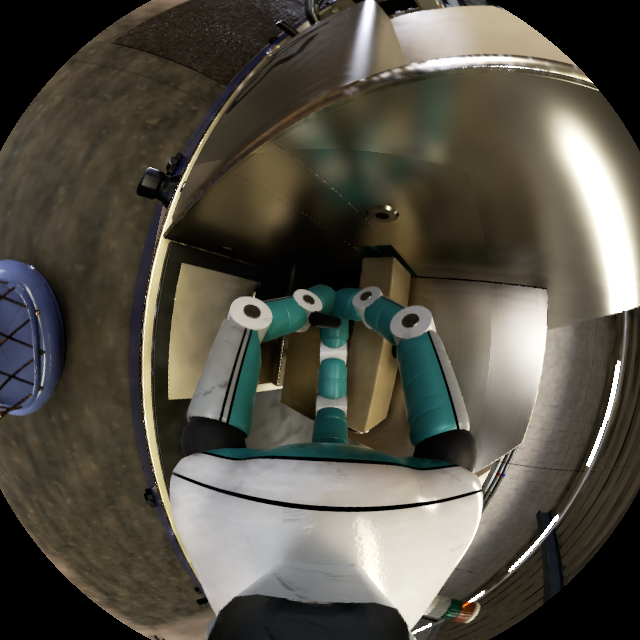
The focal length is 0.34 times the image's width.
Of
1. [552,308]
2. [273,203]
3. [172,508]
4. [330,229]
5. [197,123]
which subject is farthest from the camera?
[197,123]

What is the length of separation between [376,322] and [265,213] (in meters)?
0.078

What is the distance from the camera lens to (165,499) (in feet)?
0.483

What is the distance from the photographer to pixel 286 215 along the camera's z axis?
0.335ft

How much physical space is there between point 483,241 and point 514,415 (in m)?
0.117

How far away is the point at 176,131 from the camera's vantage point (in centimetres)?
63.6

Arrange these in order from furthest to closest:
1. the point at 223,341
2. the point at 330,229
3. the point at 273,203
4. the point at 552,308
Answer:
1. the point at 552,308
2. the point at 330,229
3. the point at 273,203
4. the point at 223,341

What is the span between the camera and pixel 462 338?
0.129 m

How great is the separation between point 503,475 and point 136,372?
5679mm

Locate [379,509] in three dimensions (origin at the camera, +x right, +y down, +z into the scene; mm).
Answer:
(8, 25, 21)

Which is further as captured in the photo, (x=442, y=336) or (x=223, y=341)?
(x=442, y=336)

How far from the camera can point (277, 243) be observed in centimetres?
14.9

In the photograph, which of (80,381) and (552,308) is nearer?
(552,308)

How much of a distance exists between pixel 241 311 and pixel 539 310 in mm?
178

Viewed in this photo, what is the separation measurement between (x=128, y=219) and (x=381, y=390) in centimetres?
110.4

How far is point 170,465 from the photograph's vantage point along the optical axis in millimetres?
150

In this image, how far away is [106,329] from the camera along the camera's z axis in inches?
23.95

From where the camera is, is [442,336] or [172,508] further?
[442,336]

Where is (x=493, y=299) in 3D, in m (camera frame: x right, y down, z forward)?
(0.120, -0.014, 0.117)

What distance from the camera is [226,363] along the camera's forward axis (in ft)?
0.201

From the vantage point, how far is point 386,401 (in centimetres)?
14.9

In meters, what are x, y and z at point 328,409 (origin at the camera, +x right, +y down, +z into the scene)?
(0.005, 0.049, 0.113)

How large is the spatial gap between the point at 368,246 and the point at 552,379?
520.5cm
